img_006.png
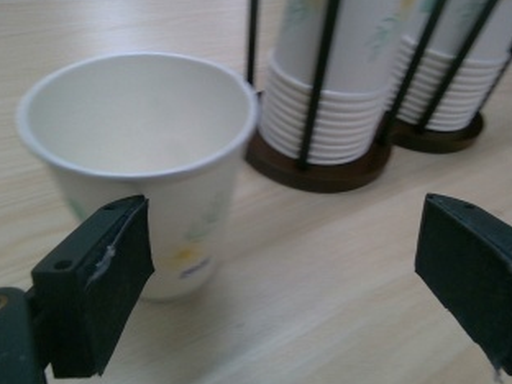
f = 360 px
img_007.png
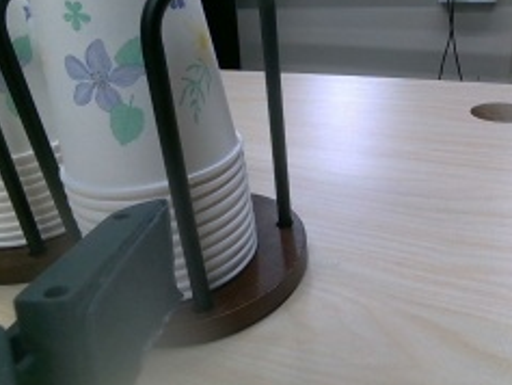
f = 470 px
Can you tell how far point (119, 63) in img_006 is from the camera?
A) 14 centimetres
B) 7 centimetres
A
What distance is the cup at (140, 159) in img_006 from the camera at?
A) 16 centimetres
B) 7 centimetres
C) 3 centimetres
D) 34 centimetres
A
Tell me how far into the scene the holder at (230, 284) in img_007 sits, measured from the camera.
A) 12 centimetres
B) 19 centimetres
B
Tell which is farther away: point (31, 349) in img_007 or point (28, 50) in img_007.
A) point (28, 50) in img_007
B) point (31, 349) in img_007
A
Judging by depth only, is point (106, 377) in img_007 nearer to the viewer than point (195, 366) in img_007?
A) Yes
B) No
A
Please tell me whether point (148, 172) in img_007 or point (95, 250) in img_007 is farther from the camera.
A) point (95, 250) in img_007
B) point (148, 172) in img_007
B
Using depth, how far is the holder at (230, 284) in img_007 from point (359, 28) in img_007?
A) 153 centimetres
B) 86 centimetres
A
